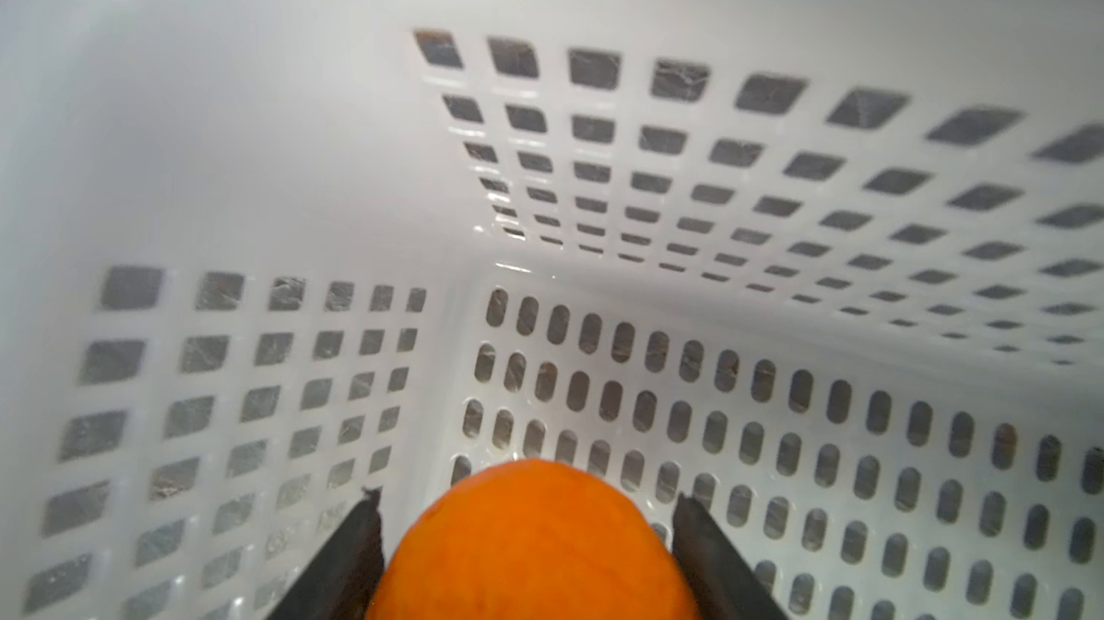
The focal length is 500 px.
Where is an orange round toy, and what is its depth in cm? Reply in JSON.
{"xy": [532, 602], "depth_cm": 6.8}
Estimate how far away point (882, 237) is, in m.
0.08
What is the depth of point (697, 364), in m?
0.14
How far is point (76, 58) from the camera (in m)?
0.06
